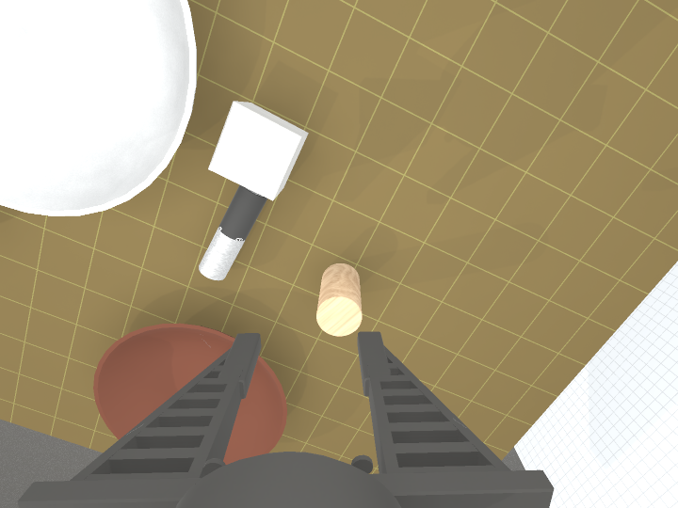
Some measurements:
The three-part move needed to put the fingertips on the battery is 5.0 cm left, 3.2 cm up and 6.9 cm forward.
Depth-wise, along the approach, the block lies in front of the fingers by 4.7 cm.
The side of the gripper that the bowl at pixel (x=168, y=368) is on is the left.
Counting only the direction the gripper points, the cylinder is ahead of the jaw tips by 3.7 cm.
The straight-line distance between the gripper tips and the spot at pixel (x=647, y=221) is 22.8 cm.
For a straight-on approach to the block, shift the end effector 2.7 cm left and 8.2 cm up.
To point right at the bowl at pixel (x=90, y=100), I need to shift 12.7 cm left and 10.8 cm up.
